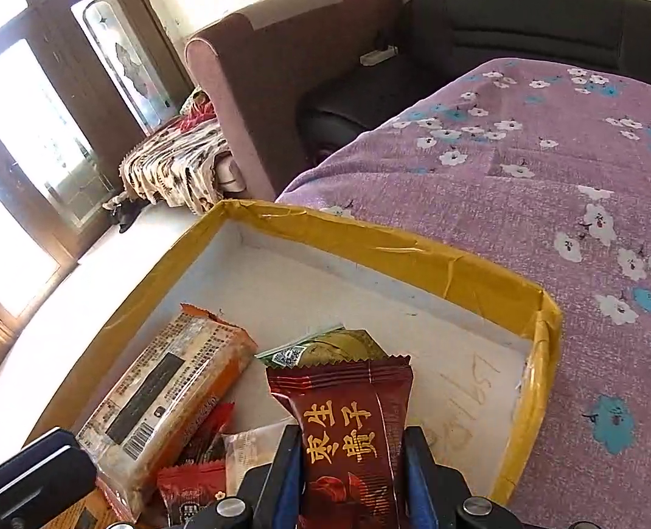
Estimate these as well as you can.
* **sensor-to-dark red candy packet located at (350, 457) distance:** 9.9 centimetres
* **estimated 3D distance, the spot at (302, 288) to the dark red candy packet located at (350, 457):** 13.7 centimetres
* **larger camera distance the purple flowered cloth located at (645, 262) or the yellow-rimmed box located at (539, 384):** the purple flowered cloth
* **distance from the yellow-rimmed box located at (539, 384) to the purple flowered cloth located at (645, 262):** 13.8 centimetres
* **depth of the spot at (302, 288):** 22.8 centimetres
